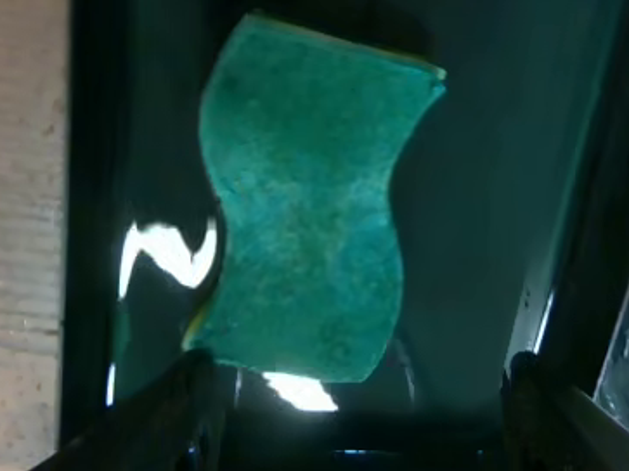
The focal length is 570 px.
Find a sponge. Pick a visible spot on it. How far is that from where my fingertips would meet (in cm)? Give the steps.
Where the fingertips would meet: pixel (358, 379), depth: about 9.5 cm
Sponge: pixel (317, 101), depth: about 16.8 cm
Forward = object depth - fingertip depth = 16.8 - 9.5 = 7.3 cm
Right of the fingertips: about -1.3 cm
Down from the fingertips: about -5.7 cm
Straight-line distance = sqrt(forward^2 + right^2 + down^2) = sqrt(7.3^2 + (-1.3)^2 + (-5.7)^2) = 9.4 cm
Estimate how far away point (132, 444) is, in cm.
6.2
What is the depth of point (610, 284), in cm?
21.0
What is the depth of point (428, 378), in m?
0.240
